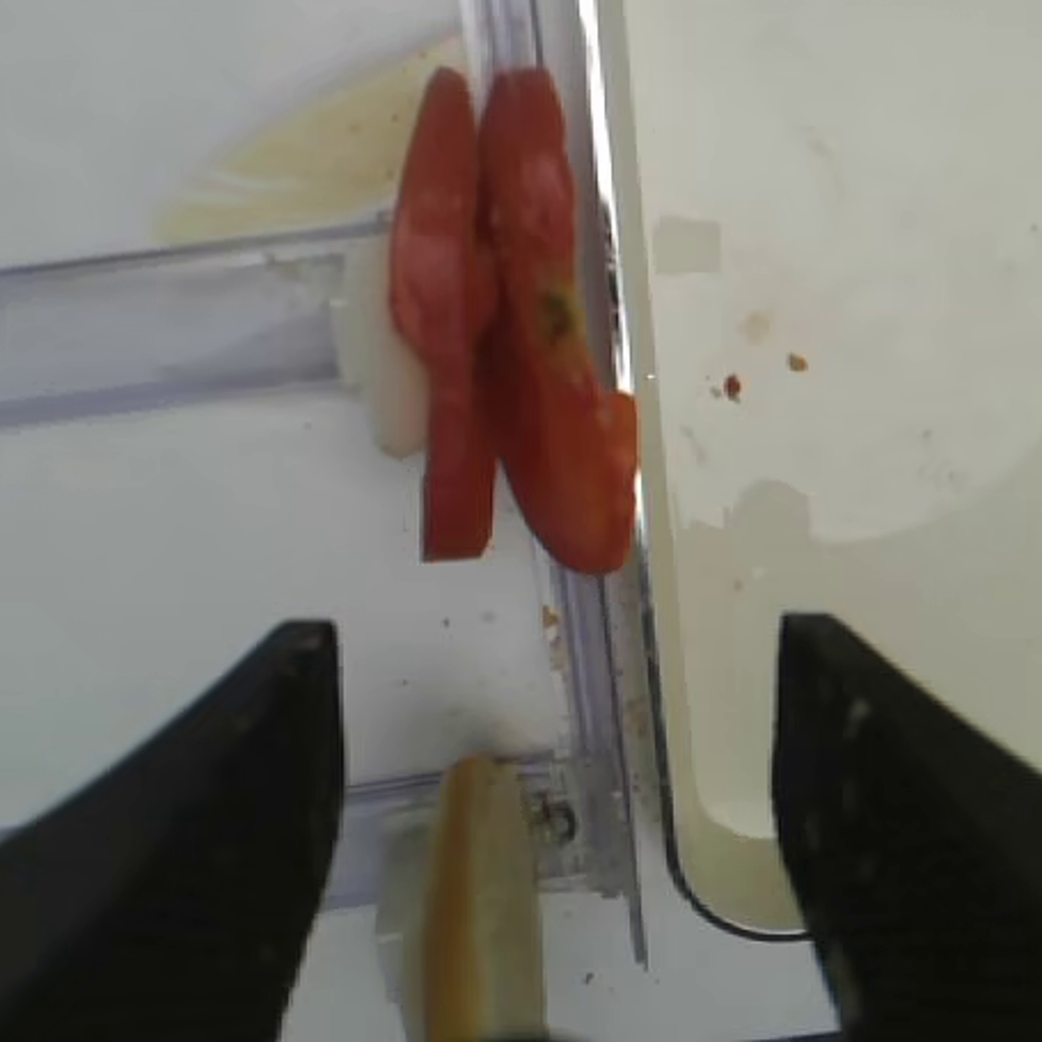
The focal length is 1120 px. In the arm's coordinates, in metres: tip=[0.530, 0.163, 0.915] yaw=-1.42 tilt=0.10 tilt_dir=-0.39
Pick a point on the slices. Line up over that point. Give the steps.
Slices: pixel (507, 321)
Going straight down, the gripper lands at: (529, 462)
Offset right in the picture ≈ -0.003 m
Offset up in the picture ≈ 0.025 m
Picture right, in the arm's axes = (cos(yaw), sin(yaw)) = (cos(-1.42), sin(-1.42)) = (0.150, -0.989)
Picture up, in the arm's axes = (-sin(yaw), cos(yaw)) = (0.989, 0.150)
Move = offset right × picture right + offset up × picture up = -0.003 × (0.150, -0.989) + 0.025 × (0.989, 0.150) = (0.024, 0.007) m
New position = tip + move = (0.530, 0.163) + (0.024, 0.007) = (0.554, 0.170) m
Length of the move = √(0.024² + 0.007²) = 0.025 m
Lined up already (within 0.02 m)? 0.025 ≥ 0.02, so no
